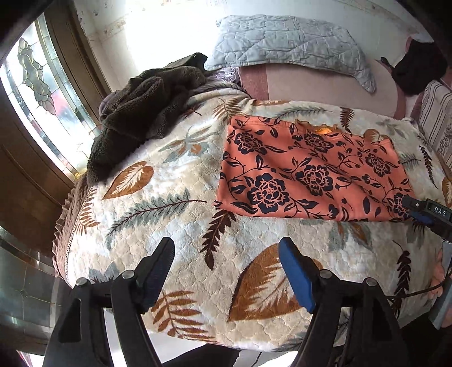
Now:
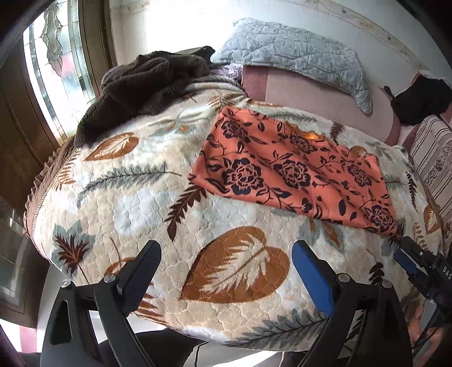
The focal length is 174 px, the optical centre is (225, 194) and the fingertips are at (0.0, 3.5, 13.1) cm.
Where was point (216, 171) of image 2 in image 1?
[240, 193]
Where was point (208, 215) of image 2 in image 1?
[241, 238]
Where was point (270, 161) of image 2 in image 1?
[290, 170]
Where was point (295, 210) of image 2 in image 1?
[323, 217]
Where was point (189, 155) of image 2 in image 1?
[209, 178]
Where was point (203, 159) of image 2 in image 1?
[225, 182]
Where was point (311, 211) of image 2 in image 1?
[338, 216]
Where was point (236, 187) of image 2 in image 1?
[263, 206]
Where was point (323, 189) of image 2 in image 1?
[346, 190]
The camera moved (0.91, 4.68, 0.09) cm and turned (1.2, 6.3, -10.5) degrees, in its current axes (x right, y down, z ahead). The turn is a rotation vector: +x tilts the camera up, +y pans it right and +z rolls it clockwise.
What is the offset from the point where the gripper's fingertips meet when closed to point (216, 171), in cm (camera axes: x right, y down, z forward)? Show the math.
Same point in image 1: (240, 193)
Lens distortion: small
Corrected for the turn = (240, 193) rotated by (-1.2, -6.3, 10.5) degrees = (221, 198)
Disparity in y = 198 − 171 = 27 px
Pixels from centre = 198 − 194 = 4 px
Depth = (focal length × move down − pixels from centre × move ahead) ÷ disparity = (174 × 4.68 − 4 × 0.09) ÷ 27 = (814.32 − 0.36) ÷ 27 = 813.96 ÷ 27 = 30.1 cm
Right of the camera = (x − centre x) × depth ÷ focal length = (216 − 225) × 30.1 ÷ 174 = -1.6 cm
Down from the camera = (y − centre y) × depth ÷ focal length = (171 − 194) × 30.1 ÷ 174 = -4.0 cm
From the fingertips = (right, down, depth) − fingertips = (-1.6, -4.0, 30.1) − (0.0, 3.5, 13.1) = (-1.6, -7.5, 17.0) cm
If I closed now, would that point be between the fingertips? no
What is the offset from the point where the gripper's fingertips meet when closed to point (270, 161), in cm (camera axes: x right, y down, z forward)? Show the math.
Same point in image 1: (290, 170)
Lens distortion: small
Corrected for the turn = (290, 170) rotated by (-1.2, -6.3, 10.5) degrees = (272, 185)
Disparity in y = 185 − 161 = 24 px
Pixels from centre = 185 − 194 = -9 px
Depth = (focal length × move down − pixels from centre × move ahead) ÷ disparity = (174 × 4.68 − (-9) × 0.09) ÷ 24 = (814.32 − (-0.81)) ÷ 24 = 815.13 ÷ 24 = 34.0 cm
Right of the camera ≈ 9.1 cm
Down from the camera ≈ -6.7 cm
From the fingertips = (right, down, depth) − fingertips = (9.1, -6.7, 34.0) − (0.0, 3.5, 13.1) = (9.1, -10.2, 20.9) cm
If I closed now, would that point be between the fingertips? no
